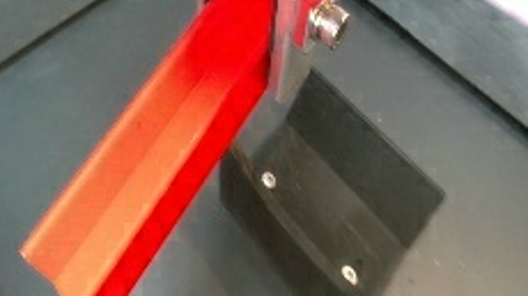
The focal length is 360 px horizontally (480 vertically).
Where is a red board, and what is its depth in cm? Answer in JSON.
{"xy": [99, 235], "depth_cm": 11.7}
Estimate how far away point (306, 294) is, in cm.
23.5
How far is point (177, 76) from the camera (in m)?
0.129
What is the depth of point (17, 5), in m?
0.333
